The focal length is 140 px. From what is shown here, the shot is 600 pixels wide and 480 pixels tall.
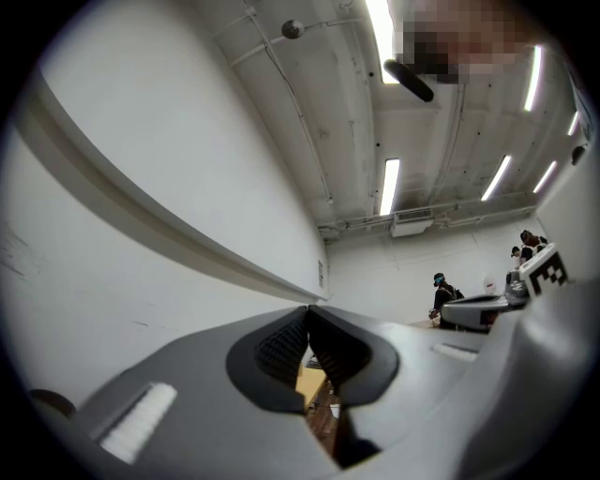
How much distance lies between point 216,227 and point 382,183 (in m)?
3.028

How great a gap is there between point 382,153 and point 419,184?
50.78 inches

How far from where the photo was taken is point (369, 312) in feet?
9.564

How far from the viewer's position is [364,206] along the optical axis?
3.009m

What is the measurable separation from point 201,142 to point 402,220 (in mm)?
3618

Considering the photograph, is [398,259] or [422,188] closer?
[422,188]

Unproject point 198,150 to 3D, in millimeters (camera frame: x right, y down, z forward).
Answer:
(-598, -506, 623)

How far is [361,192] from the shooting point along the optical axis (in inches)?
105.36

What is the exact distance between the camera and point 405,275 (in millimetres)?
3015

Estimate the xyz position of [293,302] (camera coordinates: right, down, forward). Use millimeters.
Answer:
(-122, 917, 1913)

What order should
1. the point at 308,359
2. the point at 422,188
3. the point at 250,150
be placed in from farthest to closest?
the point at 422,188
the point at 308,359
the point at 250,150

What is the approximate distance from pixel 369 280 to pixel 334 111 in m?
3.525

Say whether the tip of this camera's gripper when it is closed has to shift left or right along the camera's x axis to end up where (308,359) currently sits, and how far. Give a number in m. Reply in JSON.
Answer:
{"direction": "right", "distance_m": 0.096}

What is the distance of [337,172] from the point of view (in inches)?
90.90

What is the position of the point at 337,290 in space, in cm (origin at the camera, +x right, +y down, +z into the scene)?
(88.5, 132.8, 343.6)

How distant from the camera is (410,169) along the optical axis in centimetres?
220.4

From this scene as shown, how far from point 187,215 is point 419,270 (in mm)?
4338

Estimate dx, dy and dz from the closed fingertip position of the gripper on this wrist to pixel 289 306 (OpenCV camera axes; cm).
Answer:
(-18.2, 84.0, 163.7)

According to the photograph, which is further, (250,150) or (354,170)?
(354,170)

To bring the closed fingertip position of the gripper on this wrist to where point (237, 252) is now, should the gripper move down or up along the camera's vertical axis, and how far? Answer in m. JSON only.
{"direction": "down", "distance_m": 0.038}

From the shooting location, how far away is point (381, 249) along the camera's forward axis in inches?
138.96

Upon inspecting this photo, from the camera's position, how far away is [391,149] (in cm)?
193.9

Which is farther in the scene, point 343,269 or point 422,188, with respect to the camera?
point 343,269

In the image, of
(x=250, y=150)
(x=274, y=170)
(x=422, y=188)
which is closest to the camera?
(x=250, y=150)

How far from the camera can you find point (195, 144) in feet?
1.972

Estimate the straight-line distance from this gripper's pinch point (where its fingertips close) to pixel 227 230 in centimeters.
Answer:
84.0

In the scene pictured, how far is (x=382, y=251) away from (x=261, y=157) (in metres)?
3.588
